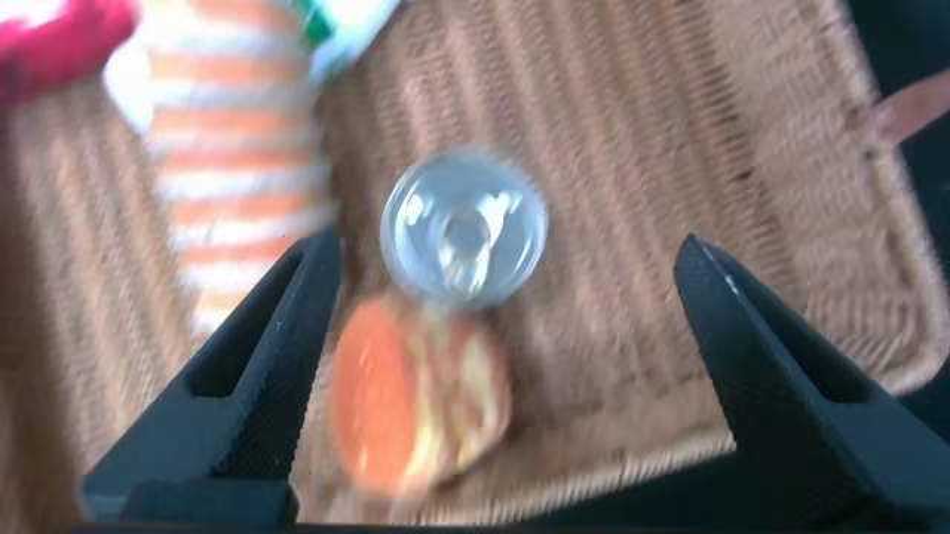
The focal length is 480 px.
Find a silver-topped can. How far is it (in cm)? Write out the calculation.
Position in the image: (463, 227)
Edges: (390, 199), (538, 258)
Apparent size = √((538 − 390)² + (258 − 199)²) = 159 px
Actual size ≈ 6.5 cm
Depth = focal length × actual size ÷ apparent size = 480 × 6.5 ÷ 159 = 19.6 cm
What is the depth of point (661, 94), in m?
0.251
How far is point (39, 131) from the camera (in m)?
0.237
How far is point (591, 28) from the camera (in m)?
0.253
